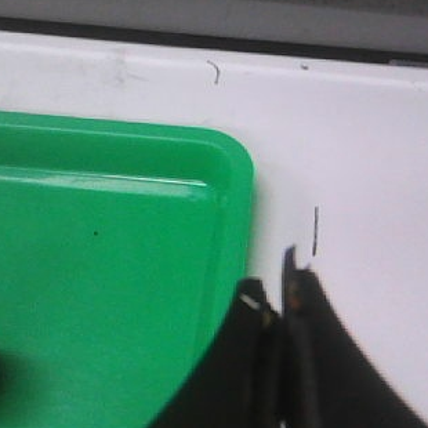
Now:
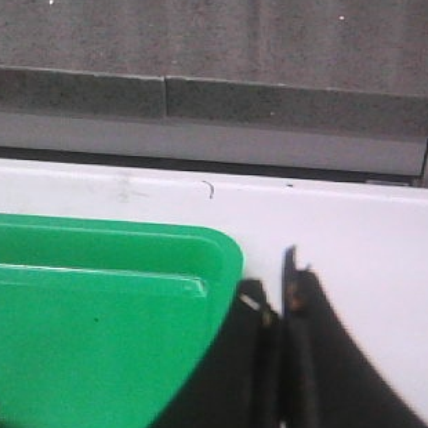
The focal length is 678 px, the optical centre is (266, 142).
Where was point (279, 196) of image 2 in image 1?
[292, 80]
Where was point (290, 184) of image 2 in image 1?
[305, 65]
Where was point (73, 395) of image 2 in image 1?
[74, 321]
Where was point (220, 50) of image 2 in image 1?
out of view
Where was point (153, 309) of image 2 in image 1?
[157, 220]
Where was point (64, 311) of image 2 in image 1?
[59, 222]
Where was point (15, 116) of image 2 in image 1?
out of view
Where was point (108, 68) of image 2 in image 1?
out of view
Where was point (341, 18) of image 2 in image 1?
out of view
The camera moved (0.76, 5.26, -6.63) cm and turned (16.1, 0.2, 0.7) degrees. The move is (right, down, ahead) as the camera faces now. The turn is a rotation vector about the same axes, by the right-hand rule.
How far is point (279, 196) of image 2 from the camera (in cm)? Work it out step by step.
Same point in image 1: (292, 80)
Lens distortion: small
With the camera's turn undone = (292, 80) rotated by (-16.1, -0.2, -0.7) degrees = (290, 272)
Shift in y = 272 - 196 = 76 px
Pixels from centre = 272 - 142 = 130 px
Depth = (focal length · move down - pixels from centre · move ahead) / shift = (678 · 5.26 - 130 · (-6.63)) / 76 = (3566.28 - (-861.9)) / 76 = 4428.18 / 76 = 58.3 cm
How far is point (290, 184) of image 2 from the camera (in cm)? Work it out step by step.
Same point in image 1: (305, 65)
Lens distortion: small
With the camera's turn undone = (305, 65) rotated by (-16.1, -0.2, -0.7) degrees = (303, 256)
Shift in y = 256 - 184 = 72 px
Pixels from centre = 256 - 142 = 114 px
Depth = (focal length · move down - pixels from centre · move ahead) / shift = (678 · 5.26 - 114 · (-6.63)) / 72 = (3566.28 - (-755.82)) / 72 = 4322.1 / 72 = 60.0 cm
